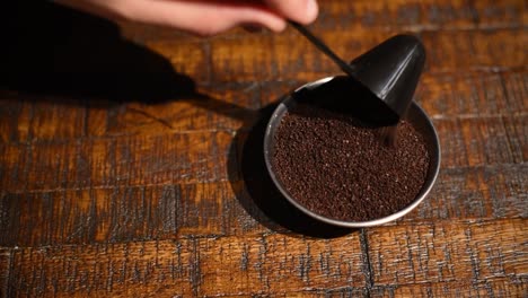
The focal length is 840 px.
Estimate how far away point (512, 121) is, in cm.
49.5
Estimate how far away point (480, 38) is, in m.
0.529
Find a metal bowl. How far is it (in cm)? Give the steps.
Position in the image: (411, 117)
Opposite edges: (264, 145), (438, 169)
Apparent span = sqrt((438 - 264)^2 + (169 - 145)^2) = 176 px
Physical span ≈ 9.7 cm
Depth = focal length * physical span / apparent span = 840 * 9.7 / 176 = 46.3 cm
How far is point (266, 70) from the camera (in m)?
0.514
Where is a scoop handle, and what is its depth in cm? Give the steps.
Position in the image: (323, 47)
Opposite edges: (288, 20), (353, 75)
Apparent span = sqrt((353 - 288)^2 + (75 - 20)^2) = 85 px
Physical span ≈ 4.3 cm
Depth = focal length * physical span / apparent span = 840 * 4.3 / 85 = 42.5 cm
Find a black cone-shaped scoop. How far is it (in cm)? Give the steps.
Position in the image: (383, 71)
Opposite edges: (289, 22), (415, 87)
Apparent span = sqrt((415 - 289)^2 + (87 - 22)^2) = 142 px
Physical span ≈ 7.3 cm
Depth = focal length * physical span / apparent span = 840 * 7.3 / 142 = 43.2 cm
